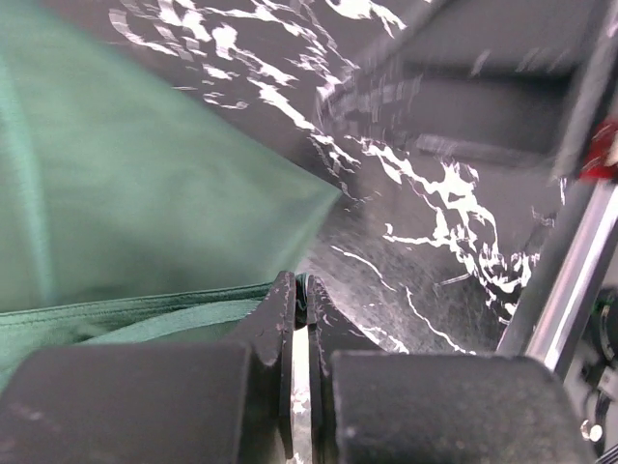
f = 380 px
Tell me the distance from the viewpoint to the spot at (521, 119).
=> Estimated at 0.095 metres.
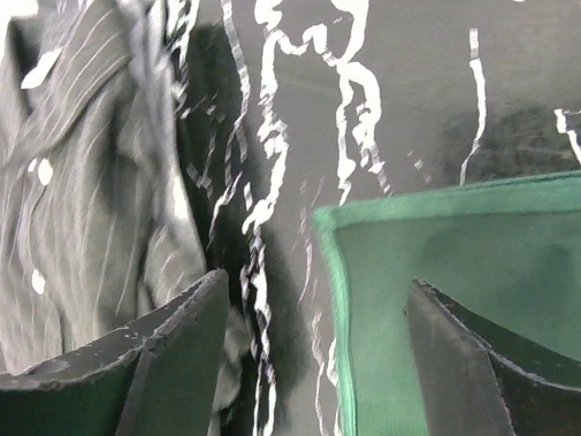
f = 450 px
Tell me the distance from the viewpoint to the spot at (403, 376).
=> Estimated at 0.164 metres.
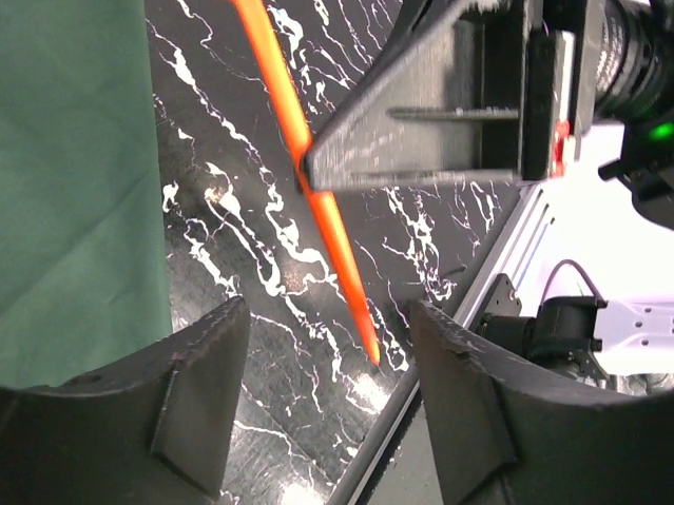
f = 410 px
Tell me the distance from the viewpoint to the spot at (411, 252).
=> Estimated at 0.471 metres.
